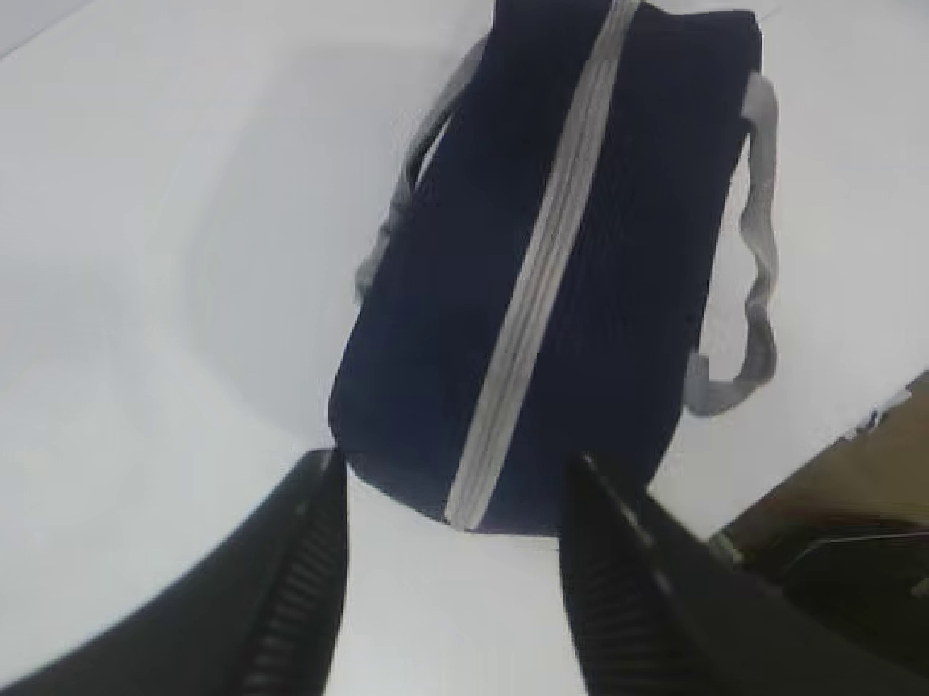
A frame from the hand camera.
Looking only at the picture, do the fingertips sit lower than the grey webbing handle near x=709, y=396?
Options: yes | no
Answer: yes
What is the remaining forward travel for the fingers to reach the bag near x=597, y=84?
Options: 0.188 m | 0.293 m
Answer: 0.188 m
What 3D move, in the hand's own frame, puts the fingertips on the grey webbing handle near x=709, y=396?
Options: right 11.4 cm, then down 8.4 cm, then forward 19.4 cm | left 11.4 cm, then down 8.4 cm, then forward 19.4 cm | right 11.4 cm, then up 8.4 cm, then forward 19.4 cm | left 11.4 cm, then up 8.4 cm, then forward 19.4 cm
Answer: right 11.4 cm, then down 8.4 cm, then forward 19.4 cm
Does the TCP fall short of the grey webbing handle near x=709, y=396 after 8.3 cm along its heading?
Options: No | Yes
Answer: Yes
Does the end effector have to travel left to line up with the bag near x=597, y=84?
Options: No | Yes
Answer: No
